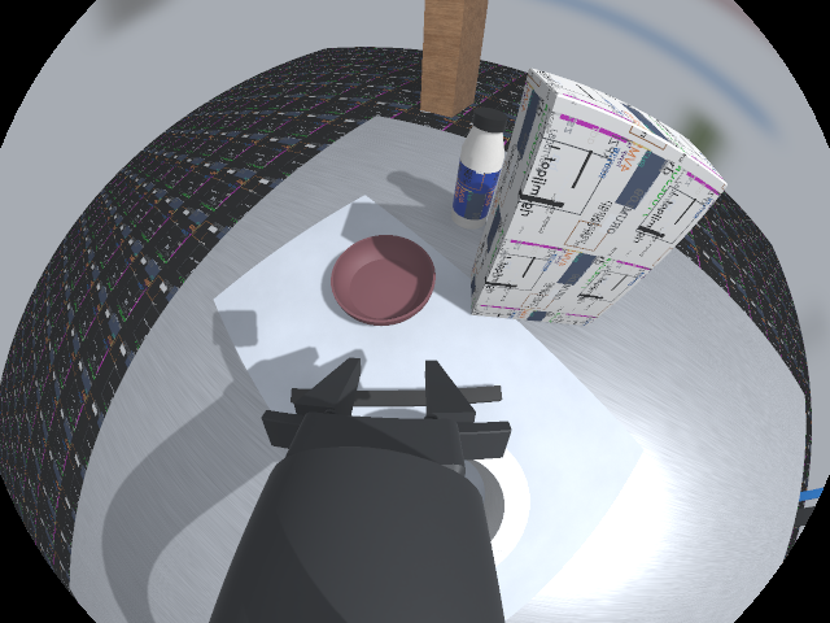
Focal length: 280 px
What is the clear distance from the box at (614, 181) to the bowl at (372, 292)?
about 3.6 cm
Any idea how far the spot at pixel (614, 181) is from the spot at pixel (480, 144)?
about 14.0 cm
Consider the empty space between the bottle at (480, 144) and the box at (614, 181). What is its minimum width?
about 6.1 cm
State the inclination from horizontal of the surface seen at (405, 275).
about 0°
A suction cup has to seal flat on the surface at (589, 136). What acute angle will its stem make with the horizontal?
about 0°
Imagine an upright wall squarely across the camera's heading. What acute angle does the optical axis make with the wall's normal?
about 63°
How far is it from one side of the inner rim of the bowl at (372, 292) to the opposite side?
about 8.7 cm
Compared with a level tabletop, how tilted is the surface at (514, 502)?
about 0°
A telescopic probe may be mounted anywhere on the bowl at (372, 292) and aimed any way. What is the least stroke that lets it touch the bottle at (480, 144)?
about 7.3 cm
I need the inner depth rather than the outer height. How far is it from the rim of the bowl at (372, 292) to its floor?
about 2.1 cm
